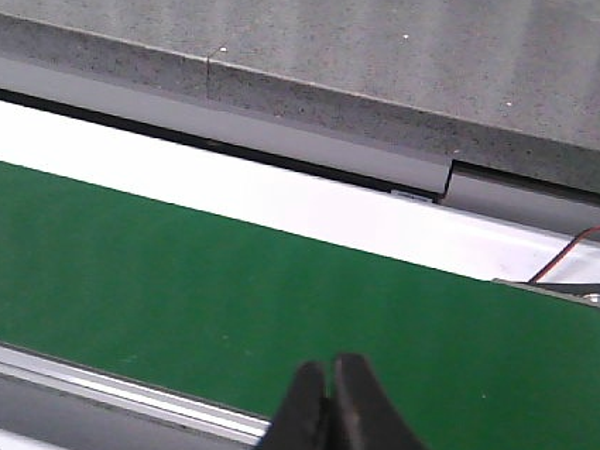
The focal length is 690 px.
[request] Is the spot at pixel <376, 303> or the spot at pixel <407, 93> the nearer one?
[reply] the spot at pixel <376, 303>
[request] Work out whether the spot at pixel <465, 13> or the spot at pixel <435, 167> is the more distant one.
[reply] the spot at pixel <465, 13>
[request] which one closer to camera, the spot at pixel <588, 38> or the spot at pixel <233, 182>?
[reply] the spot at pixel <233, 182>
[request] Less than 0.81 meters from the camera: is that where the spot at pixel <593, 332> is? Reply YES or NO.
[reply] YES
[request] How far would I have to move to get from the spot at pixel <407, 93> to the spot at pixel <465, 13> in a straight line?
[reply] 0.248 meters
